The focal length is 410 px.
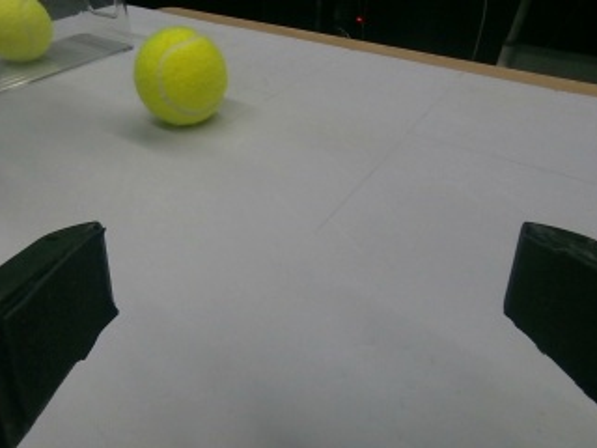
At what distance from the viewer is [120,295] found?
0.175 m

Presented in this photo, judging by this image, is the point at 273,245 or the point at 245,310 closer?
the point at 245,310

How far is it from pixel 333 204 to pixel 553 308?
0.503ft

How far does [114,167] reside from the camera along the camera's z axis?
25.3 centimetres

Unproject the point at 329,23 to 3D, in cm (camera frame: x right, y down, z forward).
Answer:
(12.6, -83.3, 168.8)

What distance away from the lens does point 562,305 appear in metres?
0.082

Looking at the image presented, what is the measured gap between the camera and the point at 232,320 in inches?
6.64

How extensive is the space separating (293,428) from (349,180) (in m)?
0.152

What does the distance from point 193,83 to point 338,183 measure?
0.387 feet

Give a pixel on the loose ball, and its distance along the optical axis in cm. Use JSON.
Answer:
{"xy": [181, 75], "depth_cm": 26.0}

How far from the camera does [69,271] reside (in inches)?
2.79

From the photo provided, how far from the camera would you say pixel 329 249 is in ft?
0.668

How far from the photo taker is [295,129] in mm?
299

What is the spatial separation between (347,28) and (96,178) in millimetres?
1862

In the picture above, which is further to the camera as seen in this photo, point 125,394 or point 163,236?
point 163,236

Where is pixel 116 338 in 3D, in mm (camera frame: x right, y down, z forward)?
(-73, 46, 158)

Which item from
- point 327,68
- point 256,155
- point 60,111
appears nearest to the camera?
point 256,155

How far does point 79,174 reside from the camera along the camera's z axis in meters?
0.246
